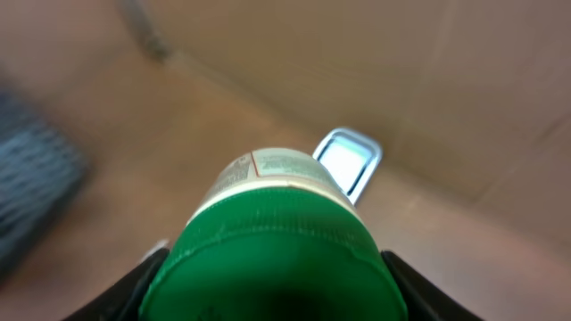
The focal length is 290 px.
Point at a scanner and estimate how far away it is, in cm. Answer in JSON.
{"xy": [348, 160], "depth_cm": 42.8}
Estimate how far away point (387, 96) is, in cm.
42.5
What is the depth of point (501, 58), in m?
0.287
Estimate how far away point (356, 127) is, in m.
0.528
